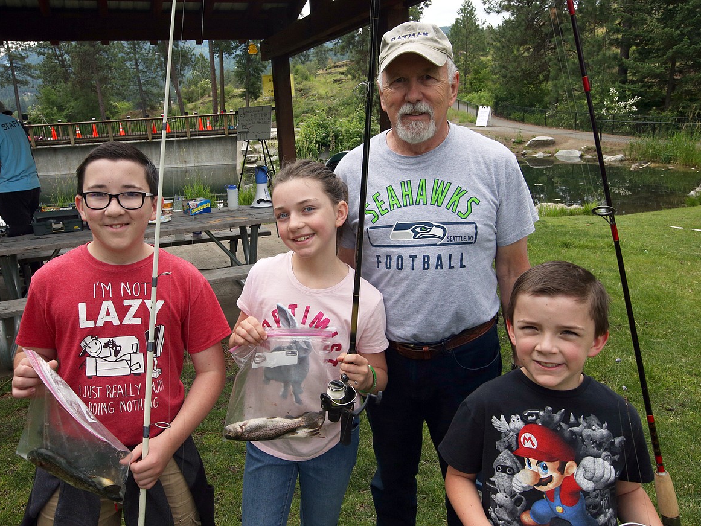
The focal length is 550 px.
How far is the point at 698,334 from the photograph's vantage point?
4658 millimetres

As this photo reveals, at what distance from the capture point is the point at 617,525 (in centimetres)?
136

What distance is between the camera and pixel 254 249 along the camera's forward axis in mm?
5410

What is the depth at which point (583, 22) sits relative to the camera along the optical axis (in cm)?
1100

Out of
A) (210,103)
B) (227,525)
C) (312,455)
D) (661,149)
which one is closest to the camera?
(312,455)

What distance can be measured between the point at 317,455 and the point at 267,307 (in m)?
0.48

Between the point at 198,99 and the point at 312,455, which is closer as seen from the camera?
the point at 312,455

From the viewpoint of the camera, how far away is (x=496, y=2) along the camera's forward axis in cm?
1457

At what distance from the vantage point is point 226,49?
15.6 metres

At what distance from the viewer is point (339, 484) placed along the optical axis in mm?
1725

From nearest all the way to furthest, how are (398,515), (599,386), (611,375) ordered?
(599,386)
(398,515)
(611,375)

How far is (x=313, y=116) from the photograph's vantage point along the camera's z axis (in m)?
26.3

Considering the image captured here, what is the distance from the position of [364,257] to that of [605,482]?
0.96 meters

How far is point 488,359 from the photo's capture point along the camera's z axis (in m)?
1.92

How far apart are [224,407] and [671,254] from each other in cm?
606

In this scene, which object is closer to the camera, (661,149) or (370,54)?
(370,54)

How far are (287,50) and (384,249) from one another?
532 centimetres

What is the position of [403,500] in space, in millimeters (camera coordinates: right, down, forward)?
(197, 891, 2051)

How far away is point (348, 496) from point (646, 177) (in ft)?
49.7

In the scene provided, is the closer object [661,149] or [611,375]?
[611,375]

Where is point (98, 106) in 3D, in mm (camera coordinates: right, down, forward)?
(-20563, -12738, 44521)

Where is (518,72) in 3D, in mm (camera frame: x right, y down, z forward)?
(6930, -7822, 22489)

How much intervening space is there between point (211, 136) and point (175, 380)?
23.7 metres
